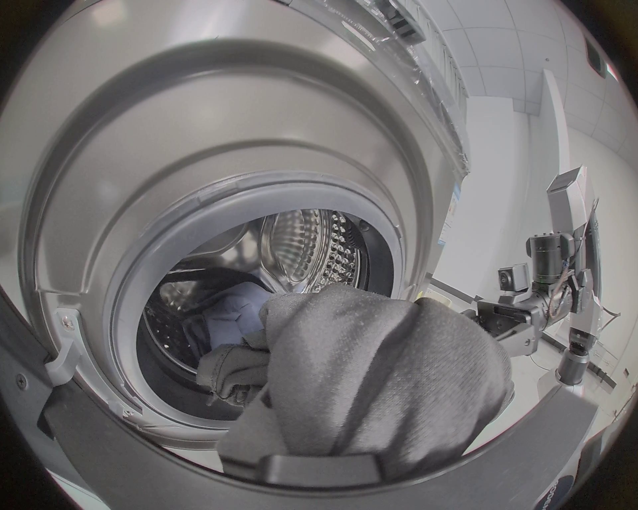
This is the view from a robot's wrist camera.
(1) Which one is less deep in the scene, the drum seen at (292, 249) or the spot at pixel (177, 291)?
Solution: spot at pixel (177, 291)
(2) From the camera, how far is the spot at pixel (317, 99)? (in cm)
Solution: 8.0
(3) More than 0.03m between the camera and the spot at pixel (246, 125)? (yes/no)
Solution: Yes
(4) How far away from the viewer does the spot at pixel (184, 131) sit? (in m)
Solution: 0.055
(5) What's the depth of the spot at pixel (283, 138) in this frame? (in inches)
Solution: 3.3
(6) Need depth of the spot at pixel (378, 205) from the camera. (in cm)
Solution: 13.9
